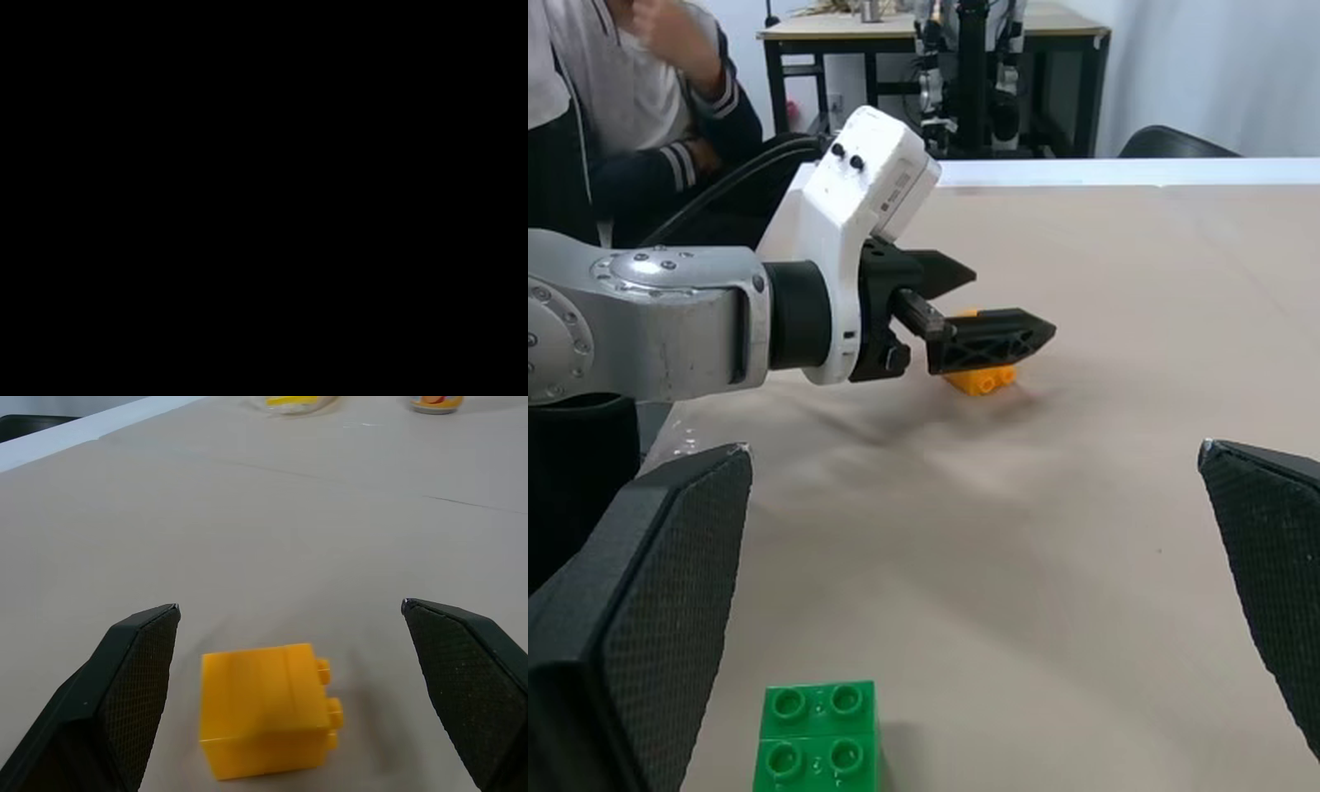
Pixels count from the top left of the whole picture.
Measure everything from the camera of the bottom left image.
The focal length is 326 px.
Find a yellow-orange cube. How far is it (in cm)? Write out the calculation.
Position in the image: (267, 709)
Endpoints: (200, 718), (341, 703)
Size in the image = sqrt((341 - 200)^2 + (718 - 703)^2) = 142 px
True size: about 4.6 cm
Depth = focal length * true size / size in the image = 326 * 4.6 / 142 = 10.6 cm
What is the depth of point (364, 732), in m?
0.12
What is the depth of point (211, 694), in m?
0.10
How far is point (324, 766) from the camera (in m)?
0.11
